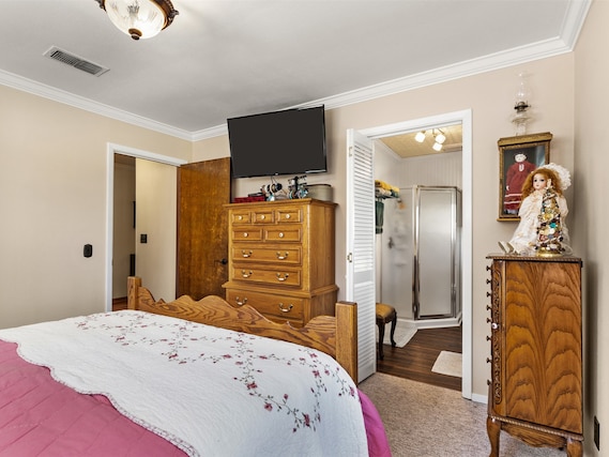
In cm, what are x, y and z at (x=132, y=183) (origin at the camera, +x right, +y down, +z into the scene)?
(-305, -79, 601)

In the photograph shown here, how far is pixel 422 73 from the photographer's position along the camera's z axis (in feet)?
8.97

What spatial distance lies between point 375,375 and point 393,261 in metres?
2.28

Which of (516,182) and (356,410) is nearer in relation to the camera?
(356,410)

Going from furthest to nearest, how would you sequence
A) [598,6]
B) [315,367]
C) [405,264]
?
1. [405,264]
2. [598,6]
3. [315,367]

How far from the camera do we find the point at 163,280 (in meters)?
4.29

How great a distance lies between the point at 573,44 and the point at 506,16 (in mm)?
543

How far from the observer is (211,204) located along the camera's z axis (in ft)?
12.6

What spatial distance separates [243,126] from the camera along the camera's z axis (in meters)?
3.30

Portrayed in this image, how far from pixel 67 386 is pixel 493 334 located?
187 cm

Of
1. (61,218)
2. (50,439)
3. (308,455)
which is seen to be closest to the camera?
(50,439)

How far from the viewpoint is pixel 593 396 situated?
5.78 ft

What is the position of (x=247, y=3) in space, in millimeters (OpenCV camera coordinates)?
(-309, -1214, 1863)

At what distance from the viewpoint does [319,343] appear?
1575 mm

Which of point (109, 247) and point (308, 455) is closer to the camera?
point (308, 455)

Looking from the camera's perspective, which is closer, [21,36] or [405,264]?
[21,36]

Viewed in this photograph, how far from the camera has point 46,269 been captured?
2.89m

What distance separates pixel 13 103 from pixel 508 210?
12.5 feet

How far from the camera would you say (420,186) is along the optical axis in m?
5.00

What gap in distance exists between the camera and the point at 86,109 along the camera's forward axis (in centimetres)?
316

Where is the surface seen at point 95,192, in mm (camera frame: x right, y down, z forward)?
(-1999, -348, 3239)

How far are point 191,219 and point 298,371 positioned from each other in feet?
10.2

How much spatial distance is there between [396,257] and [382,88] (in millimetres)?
2781
